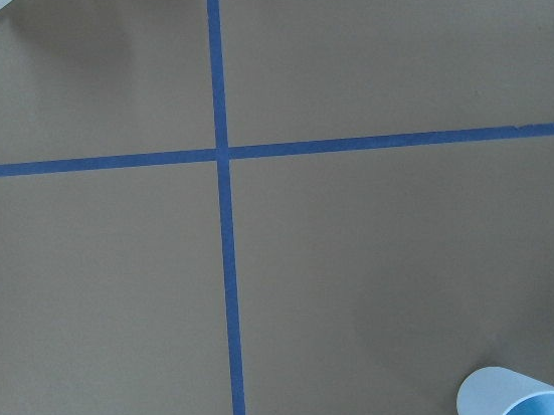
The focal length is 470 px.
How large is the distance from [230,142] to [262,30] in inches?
3.70

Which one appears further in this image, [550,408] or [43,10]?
[43,10]

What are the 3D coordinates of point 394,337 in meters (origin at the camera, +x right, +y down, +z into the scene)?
(0.093, 0.103, 0.375)

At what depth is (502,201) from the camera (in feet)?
1.227

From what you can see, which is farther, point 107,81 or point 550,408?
point 107,81

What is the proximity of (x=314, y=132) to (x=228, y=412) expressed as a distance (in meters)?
0.236

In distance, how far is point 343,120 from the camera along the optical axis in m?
0.376

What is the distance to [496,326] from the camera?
1.225ft

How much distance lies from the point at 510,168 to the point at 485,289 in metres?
0.098

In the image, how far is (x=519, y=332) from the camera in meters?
0.373

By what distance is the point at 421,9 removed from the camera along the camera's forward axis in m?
0.376

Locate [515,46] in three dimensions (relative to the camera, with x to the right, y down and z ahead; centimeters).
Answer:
(18.8, -12.7, 37.5)

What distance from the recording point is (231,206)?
0.377 metres

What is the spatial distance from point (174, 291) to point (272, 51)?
21.0 centimetres

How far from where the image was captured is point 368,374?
0.375 metres

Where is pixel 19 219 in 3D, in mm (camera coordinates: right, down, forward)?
(-213, 10, 379)

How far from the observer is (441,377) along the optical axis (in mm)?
374

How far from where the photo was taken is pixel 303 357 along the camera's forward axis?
375mm

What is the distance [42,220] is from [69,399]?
0.488 feet

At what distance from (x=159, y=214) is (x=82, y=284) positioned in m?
0.086
